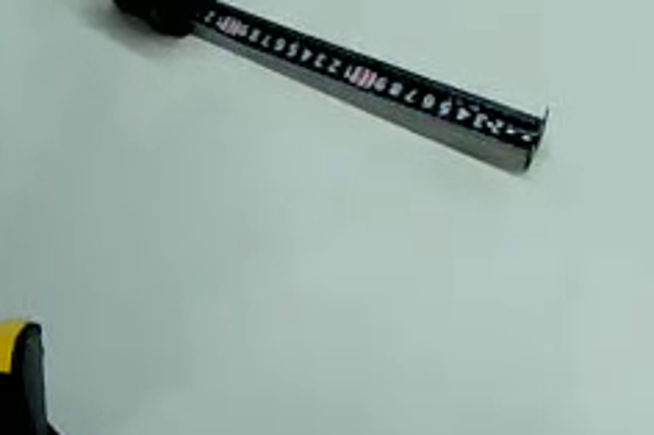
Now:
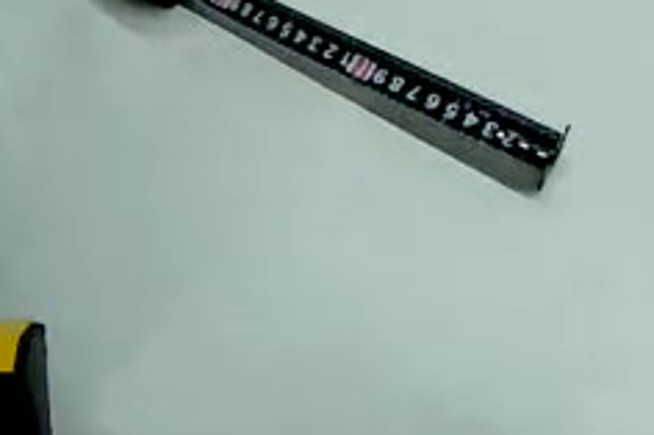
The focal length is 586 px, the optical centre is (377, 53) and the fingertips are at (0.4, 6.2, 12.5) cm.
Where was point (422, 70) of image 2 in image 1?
[416, 75]
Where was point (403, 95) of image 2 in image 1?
[402, 98]
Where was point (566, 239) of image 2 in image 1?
[553, 209]
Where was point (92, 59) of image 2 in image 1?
[107, 85]
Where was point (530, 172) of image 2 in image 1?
[517, 154]
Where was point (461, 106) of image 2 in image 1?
[453, 103]
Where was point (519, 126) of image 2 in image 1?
[505, 115]
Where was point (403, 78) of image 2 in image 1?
[401, 84]
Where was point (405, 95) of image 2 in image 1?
[404, 98]
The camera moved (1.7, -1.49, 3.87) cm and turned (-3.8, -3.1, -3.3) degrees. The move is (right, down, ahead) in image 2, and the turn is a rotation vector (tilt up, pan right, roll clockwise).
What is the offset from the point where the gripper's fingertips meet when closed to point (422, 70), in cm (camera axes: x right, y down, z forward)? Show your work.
Same point in image 1: (416, 75)
Lens distortion: small
Without the rotation = (416, 75) rotated by (3.8, 3.1, 3.3) degrees = (448, 39)
Shift in y = 39 - 70 = -31 px
Pixels from centre = 39 - 53 = -14 px
Depth = (focal length * move down - pixels from centre * move ahead) / shift = (586 * (-1.49) - (-14) * 3.87) / (-31) = (-873.14 - (-54.18)) / (-31) = -818.96 / (-31) = 26.4 cm
Right of the camera = (x - centre x) * depth / focal length = (422 - 377) * 26.4 / 586 = 2.0 cm
Down from the camera = (y - centre y) * depth / focal length = (70 - 53) * 26.4 / 586 = 0.8 cm
Offset = (right, down, depth) - fingertips = (2.0, 0.8, 26.4) - (0.4, 6.2, 12.5) = (1.6, -5.4, 13.9) cm
Would closing now pinch that exact spot? no
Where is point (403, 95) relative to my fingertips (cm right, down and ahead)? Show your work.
Same point in image 1: (402, 98)
Lens distortion: small
Without the rotation = (402, 98) rotated by (3.8, 3.1, 3.3) degrees = (432, 61)
Shift in y = 61 - 95 = -34 px
Pixels from centre = 61 - 53 = 8 px
Depth = (focal length * move down - pixels from centre * move ahead) / shift = (586 * (-1.49) - 8 * 3.87) / (-34) = (-873.14 - 30.96) / (-34) = -904.1 / (-34) = 26.6 cm
Right of the camera = (x - centre x) * depth / focal length = (403 - 377) * 26.6 / 586 = 1.2 cm
Down from the camera = (y - centre y) * depth / focal length = (95 - 53) * 26.6 / 586 = 1.9 cm
Offset = (right, down, depth) - fingertips = (1.2, 1.9, 26.6) - (0.4, 6.2, 12.5) = (0.8, -4.3, 14.1) cm
Would closing now pinch that exact spot? no
